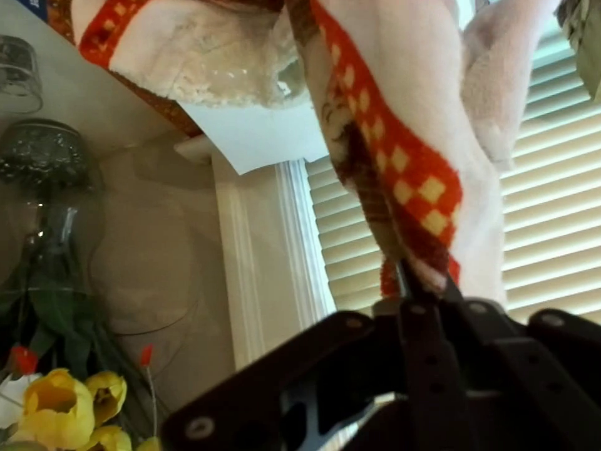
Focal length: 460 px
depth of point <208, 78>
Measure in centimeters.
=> 31.9 cm
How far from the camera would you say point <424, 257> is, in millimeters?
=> 133 mm
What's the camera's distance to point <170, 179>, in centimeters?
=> 61.6 cm
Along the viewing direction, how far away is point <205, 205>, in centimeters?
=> 58.3 cm
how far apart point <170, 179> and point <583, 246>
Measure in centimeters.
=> 48.6 cm
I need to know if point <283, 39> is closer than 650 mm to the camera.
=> yep
